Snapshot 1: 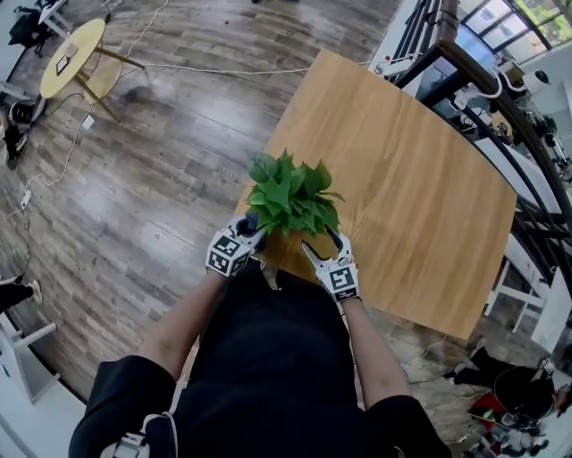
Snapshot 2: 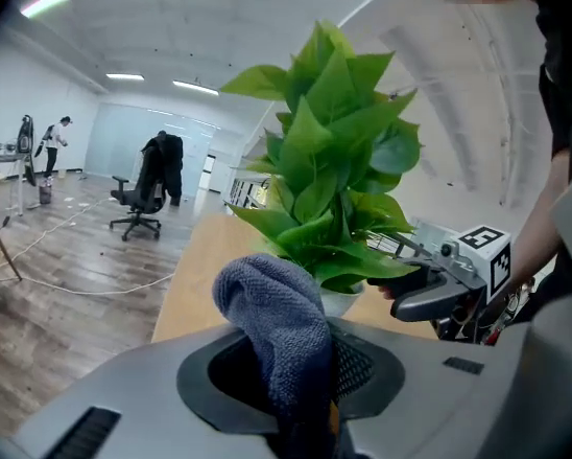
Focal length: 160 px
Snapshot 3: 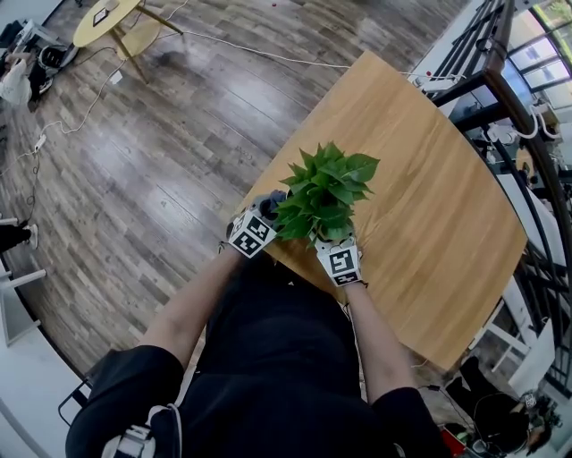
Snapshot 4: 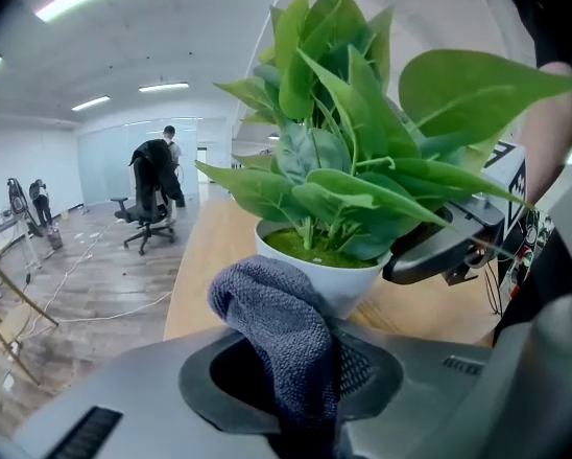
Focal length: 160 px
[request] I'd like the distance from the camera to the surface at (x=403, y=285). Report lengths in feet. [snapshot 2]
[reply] 0.7
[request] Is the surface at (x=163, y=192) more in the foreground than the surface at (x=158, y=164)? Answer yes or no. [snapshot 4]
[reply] No
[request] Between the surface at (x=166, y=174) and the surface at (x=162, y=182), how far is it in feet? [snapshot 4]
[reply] 0.3
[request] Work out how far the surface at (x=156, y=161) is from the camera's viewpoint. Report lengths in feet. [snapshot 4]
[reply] 4.0
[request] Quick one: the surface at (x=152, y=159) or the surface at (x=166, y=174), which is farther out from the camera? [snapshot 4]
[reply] surface at (x=166, y=174)
